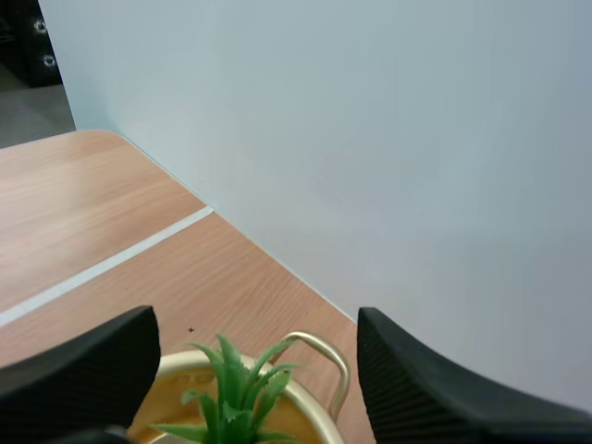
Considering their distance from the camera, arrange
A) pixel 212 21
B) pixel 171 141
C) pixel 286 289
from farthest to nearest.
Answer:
pixel 171 141 > pixel 286 289 > pixel 212 21

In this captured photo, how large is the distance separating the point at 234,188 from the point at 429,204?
20.7 centimetres

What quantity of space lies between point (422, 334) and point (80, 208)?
36.0cm

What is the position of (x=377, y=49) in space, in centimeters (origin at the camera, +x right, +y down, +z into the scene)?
(4.7, -10.5, 21.2)

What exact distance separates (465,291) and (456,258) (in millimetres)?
28

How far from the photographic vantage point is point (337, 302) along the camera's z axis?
13.94 inches

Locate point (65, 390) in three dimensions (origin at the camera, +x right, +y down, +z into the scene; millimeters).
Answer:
(-47, 33, 71)

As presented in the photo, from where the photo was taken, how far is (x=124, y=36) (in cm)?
37.7

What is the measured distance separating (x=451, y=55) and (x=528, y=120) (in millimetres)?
52

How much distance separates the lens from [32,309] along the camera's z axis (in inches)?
11.29

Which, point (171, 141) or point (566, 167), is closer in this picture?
point (566, 167)

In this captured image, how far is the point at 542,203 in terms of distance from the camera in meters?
0.194

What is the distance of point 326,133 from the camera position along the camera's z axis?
0.873ft

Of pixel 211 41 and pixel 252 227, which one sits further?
pixel 252 227

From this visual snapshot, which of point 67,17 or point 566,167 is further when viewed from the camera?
point 67,17

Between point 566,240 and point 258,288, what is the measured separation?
0.252m

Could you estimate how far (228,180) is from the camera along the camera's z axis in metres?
0.375

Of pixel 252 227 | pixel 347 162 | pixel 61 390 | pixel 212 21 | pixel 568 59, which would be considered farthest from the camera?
pixel 252 227

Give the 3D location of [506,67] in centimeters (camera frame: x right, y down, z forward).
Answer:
(10.3, -7.8, 17.5)

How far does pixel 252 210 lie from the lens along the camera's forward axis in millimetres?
372

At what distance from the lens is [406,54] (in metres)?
0.202

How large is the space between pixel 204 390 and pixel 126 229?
0.694ft

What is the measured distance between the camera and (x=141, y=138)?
0.455 metres
